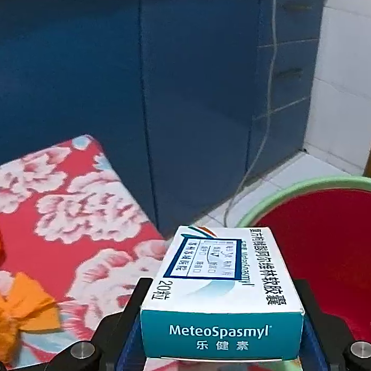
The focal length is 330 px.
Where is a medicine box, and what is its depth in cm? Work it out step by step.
Position in the image: (220, 295)
Edges: (146, 294), (297, 294)
Size in the image = 297 - 146 = 151 px
True size ≈ 4.7 cm
Distance = focal length * true size / size in the image = 330 * 4.7 / 151 = 10.3 cm
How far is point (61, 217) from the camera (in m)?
0.274
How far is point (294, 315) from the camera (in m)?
0.089
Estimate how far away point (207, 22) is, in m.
0.687
